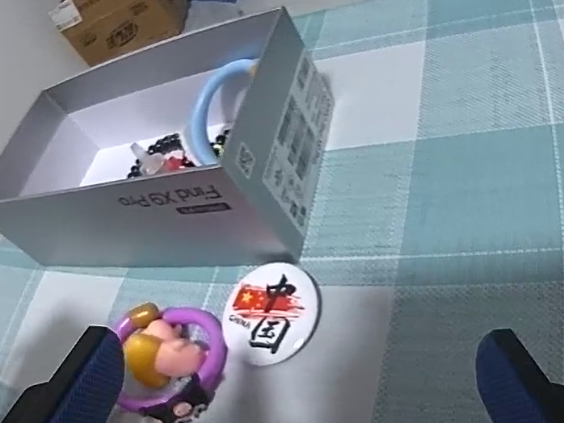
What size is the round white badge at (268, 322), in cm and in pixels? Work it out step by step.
Actual size ~ 4.1 cm
Edge pixels: (254, 364), (288, 264)
Apparent size = sqrt((288 - 254)**2 + (364 - 264)**2) = 106 px
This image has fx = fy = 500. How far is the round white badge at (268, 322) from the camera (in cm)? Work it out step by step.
Depth = focal length * actual size / apparent size = 500 * 4.1 / 106 = 19.3 cm
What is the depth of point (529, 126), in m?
0.193
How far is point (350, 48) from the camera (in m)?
0.282
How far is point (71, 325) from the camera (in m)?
0.237
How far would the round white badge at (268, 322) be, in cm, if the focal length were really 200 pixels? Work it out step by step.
Depth = focal length * actual size / apparent size = 200 * 4.1 / 106 = 7.7 cm
